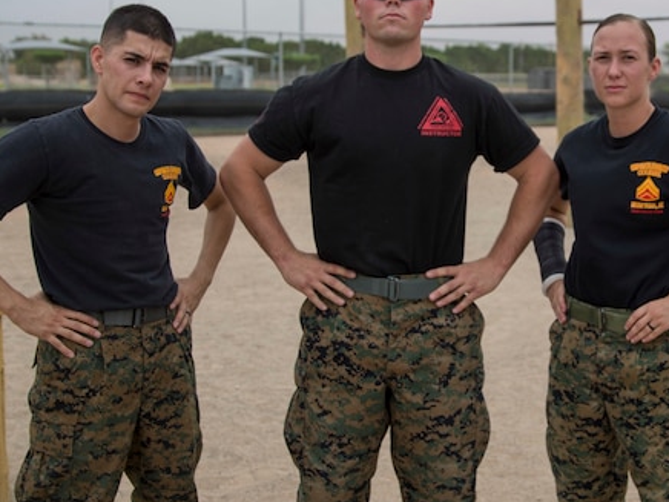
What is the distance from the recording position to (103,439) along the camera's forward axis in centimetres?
293

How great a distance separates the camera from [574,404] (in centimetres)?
298

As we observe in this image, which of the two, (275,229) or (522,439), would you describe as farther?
(522,439)

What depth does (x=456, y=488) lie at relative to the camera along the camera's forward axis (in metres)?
3.00

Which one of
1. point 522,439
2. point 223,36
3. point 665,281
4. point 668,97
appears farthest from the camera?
point 223,36

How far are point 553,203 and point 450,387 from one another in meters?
0.56

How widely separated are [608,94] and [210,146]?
614 inches

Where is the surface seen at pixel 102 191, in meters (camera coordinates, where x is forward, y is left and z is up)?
(2.90, 0.51, 0.13)

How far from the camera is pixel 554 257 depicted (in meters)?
3.16

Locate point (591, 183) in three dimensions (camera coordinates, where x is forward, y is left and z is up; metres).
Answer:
(2.91, -0.60, 0.16)

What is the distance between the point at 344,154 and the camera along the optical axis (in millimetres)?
2925

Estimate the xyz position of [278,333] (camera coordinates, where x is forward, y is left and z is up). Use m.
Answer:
(6.97, 0.29, -0.45)

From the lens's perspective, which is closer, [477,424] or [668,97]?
[477,424]

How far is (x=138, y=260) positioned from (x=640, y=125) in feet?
3.93

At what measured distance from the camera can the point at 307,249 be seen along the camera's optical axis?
32.9ft

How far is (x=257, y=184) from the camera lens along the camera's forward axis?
313 cm

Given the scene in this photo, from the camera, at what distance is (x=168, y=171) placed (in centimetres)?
301

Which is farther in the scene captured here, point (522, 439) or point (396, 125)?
point (522, 439)

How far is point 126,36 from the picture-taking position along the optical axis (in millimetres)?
2892

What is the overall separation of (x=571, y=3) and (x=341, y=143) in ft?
24.9

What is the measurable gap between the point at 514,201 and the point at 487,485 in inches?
65.7

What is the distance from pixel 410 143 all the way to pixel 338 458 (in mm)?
757

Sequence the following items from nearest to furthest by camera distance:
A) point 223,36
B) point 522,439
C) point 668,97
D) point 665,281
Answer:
point 665,281
point 522,439
point 668,97
point 223,36
